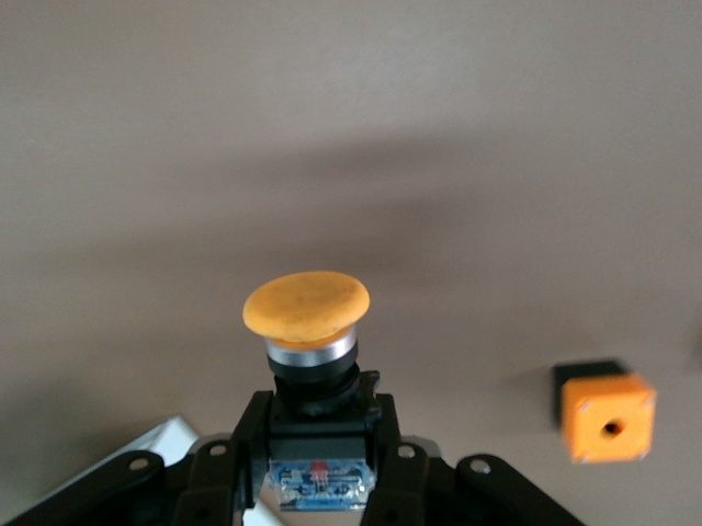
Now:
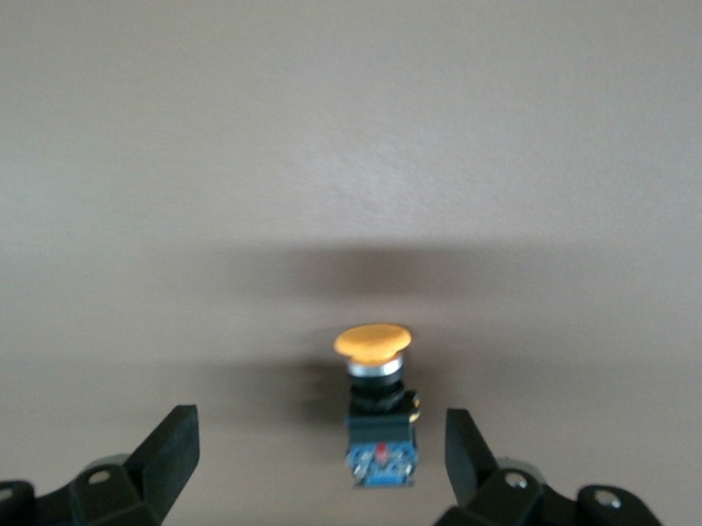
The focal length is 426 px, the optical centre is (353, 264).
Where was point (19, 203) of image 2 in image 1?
[303, 100]
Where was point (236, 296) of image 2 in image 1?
[447, 141]
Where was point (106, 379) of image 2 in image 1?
[367, 205]
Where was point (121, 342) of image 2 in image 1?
[375, 181]
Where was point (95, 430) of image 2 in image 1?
[361, 238]
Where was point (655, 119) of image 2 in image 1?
out of view
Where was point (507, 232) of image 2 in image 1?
[615, 78]
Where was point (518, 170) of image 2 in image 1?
[624, 36]
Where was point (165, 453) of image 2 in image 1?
on the gripper
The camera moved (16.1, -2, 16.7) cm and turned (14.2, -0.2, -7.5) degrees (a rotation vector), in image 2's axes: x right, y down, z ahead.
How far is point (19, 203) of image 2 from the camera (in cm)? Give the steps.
In image 1: (303, 100)
Lens distortion: small
With the camera's turn undone = (303, 100) rotated by (-14.2, 0.2, 7.5) degrees = (321, 208)
Parallax in x = 321 - 19 = 302 px
Pixels from centre = 321 - 353 = -32 px
Depth = (focal length * move right - pixels from centre * move ahead) / parallax = (426 * 16.1 - (-32) * 16.7) / 302 = (6858.6 - (-534.4)) / 302 = 7393 / 302 = 24.5 cm
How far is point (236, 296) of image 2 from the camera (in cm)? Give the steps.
In image 1: (447, 141)
Lens distortion: small
With the camera's turn undone = (447, 141) rotated by (-14.2, 0.2, 7.5) degrees = (453, 262)
Parallax in x = 453 - 236 = 217 px
Pixels from centre = 453 - 353 = 100 px
Depth = (focal length * move right - pixels from centre * move ahead) / parallax = (426 * 16.1 - 100 * 16.7) / 217 = (6858.6 - 1670) / 217 = 5188.6 / 217 = 23.9 cm
